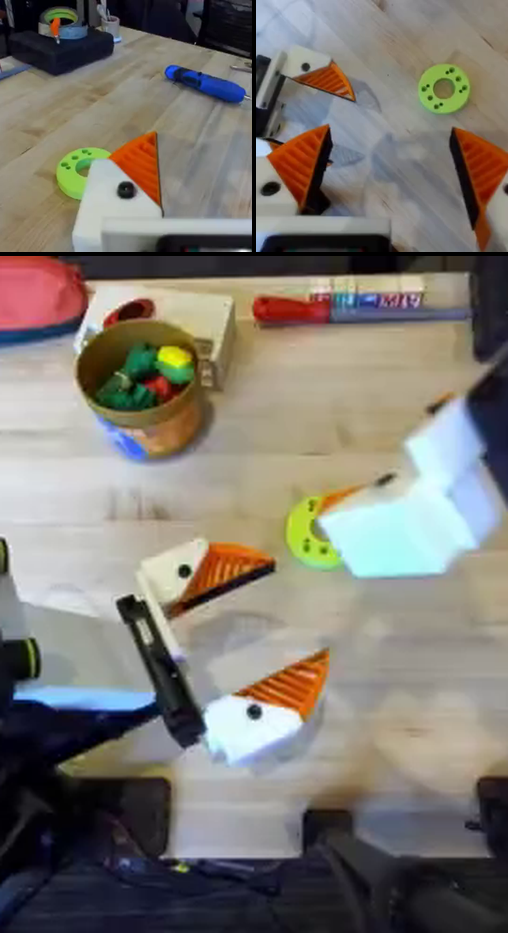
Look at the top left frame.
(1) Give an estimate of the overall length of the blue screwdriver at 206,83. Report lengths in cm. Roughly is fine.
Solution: Approx. 23 cm
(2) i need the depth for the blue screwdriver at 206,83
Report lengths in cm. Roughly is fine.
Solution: Approx. 61 cm
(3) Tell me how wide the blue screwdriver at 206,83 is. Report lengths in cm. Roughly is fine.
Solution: Approx. 5 cm
